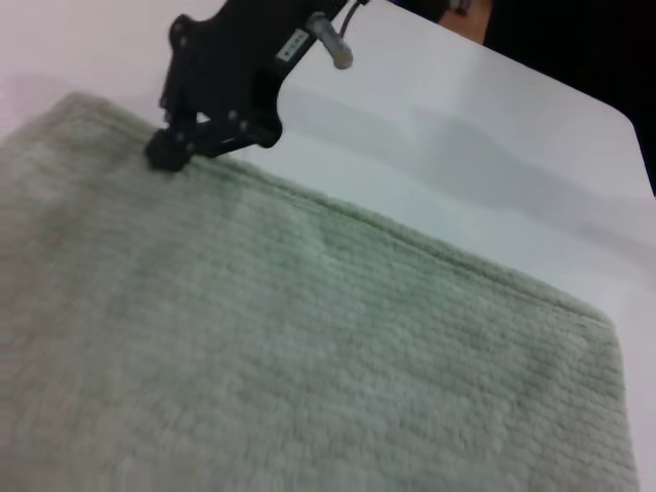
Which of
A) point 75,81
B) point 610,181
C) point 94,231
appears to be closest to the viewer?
point 94,231

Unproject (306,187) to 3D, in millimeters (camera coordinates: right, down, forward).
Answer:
(-9, -40, 399)

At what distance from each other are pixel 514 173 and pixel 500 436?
0.26 metres

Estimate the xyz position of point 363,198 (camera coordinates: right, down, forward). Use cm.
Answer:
(2.8, -3.4, 41.7)

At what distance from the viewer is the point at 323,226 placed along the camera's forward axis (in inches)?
14.89

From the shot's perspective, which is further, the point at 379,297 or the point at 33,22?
the point at 33,22

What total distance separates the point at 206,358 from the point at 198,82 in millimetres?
138

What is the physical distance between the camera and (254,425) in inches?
10.67

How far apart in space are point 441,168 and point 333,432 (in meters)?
0.26

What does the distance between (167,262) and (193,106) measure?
0.270ft

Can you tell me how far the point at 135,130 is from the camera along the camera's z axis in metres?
0.38

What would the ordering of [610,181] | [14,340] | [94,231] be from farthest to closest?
1. [610,181]
2. [94,231]
3. [14,340]

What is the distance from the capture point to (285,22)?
11.41 inches

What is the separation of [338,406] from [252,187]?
0.15 metres

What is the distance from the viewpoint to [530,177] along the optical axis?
0.52m

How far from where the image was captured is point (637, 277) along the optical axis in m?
0.47

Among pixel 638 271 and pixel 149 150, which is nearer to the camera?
pixel 149 150

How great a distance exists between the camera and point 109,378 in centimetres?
26.4

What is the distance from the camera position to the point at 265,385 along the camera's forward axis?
287 millimetres

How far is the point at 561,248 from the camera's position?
17.94 inches

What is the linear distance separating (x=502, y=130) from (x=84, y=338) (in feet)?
1.37

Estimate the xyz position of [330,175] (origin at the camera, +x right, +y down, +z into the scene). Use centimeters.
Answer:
(0.6, -5.0, 42.3)

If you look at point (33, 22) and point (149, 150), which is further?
point (33, 22)
